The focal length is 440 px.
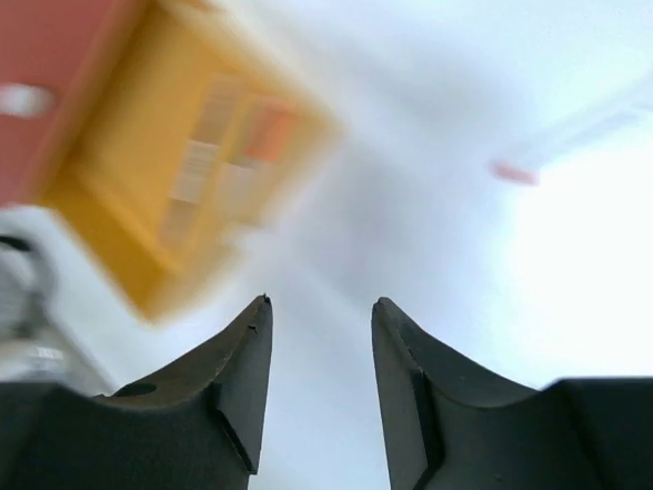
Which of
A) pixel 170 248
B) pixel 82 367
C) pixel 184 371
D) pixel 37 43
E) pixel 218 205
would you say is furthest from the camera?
pixel 82 367

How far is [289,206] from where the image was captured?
1.019ft

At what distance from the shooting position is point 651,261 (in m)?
0.23

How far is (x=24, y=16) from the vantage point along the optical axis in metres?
0.21

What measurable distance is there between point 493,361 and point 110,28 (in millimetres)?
305

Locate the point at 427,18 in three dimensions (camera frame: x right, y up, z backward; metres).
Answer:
(0.060, 0.135, -0.258)

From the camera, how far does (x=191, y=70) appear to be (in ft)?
1.06

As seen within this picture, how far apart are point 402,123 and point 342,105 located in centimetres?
4.2

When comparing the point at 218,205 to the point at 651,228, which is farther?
the point at 218,205

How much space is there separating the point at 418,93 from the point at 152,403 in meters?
0.25

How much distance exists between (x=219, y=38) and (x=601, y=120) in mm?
252

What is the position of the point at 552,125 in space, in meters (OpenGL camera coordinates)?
(0.127, 0.067, -0.241)

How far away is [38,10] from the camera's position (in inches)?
8.40

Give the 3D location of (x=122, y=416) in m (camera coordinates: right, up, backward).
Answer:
(-0.020, -0.017, -0.043)

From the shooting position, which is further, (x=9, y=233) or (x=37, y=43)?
(x=9, y=233)

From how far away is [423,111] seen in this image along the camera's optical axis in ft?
0.88

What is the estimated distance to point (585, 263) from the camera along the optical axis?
0.24m

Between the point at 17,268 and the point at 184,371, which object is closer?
the point at 184,371

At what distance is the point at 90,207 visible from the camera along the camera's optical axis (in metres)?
0.35

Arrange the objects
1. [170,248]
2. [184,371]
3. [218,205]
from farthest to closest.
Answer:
[170,248] > [218,205] > [184,371]

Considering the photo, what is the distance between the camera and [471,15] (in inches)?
9.78

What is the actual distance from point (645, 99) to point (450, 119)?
0.10 meters

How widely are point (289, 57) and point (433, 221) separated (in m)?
0.15
